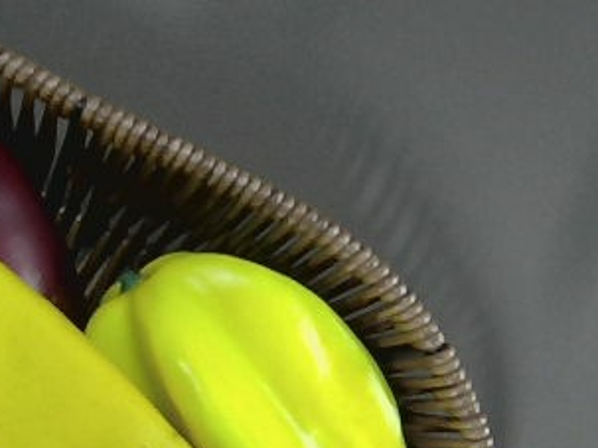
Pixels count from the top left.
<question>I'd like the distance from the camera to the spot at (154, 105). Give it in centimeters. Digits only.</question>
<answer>25.8</answer>
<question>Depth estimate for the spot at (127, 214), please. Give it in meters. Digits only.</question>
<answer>0.244</answer>
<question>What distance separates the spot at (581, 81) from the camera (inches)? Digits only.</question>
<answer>10.5</answer>
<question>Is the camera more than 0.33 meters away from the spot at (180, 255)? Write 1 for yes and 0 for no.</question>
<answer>0</answer>
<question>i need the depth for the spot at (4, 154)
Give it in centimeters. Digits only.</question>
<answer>21.4</answer>
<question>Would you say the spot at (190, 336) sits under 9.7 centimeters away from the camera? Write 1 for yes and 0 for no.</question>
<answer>0</answer>
